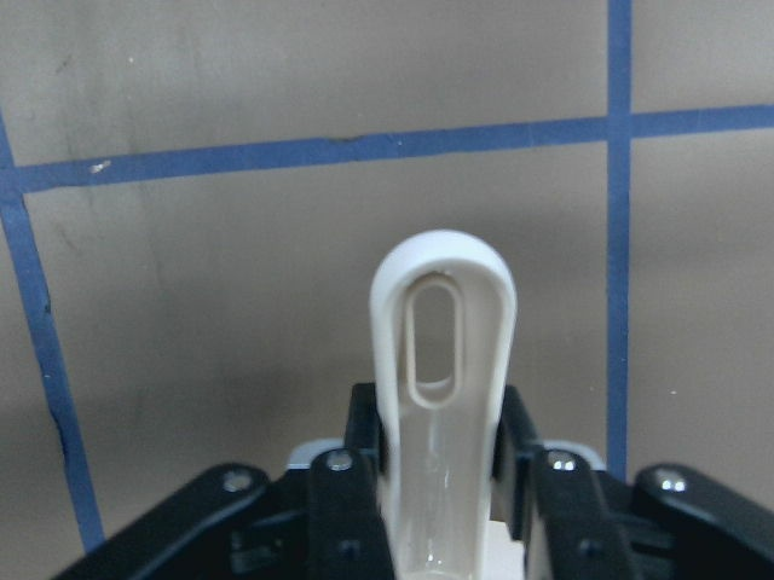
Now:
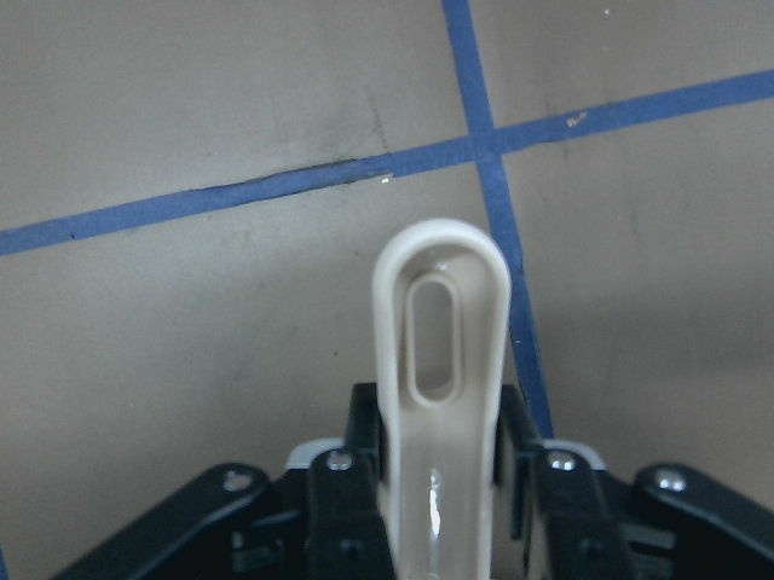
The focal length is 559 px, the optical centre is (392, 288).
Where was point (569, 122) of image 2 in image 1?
[92, 169]
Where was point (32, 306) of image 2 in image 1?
out of view
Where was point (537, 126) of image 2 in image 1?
[60, 169]
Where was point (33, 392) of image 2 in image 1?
out of view
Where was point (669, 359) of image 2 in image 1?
[191, 398]
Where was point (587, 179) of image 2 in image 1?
[112, 227]
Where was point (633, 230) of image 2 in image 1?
[157, 279]
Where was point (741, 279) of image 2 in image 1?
[259, 331]
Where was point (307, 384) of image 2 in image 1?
out of view
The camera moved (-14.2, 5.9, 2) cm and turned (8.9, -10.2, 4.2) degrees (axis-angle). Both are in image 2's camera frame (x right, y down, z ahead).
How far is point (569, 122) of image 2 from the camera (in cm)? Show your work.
Match in image 1: (92, 169)
Lens distortion: small
Without the rotation = (92, 169) rotated by (-8.9, 10.2, -4.2) degrees = (210, 280)
Disparity in x = 210 - 569 = -359 px
Pixels from centre = 210 - 392 = -182 px
Depth = (focal length · move right - pixels from centre · move ahead) / disparity = (559 · (-14.2) - (-182) · 2) / (-359) = (-7937.8 - (-364)) / (-359) = -7573.8 / (-359) = 21.1 cm
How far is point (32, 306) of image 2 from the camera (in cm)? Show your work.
Match in image 1: out of view, so can't triangulate
Depth by eye ≈ 23.1 cm
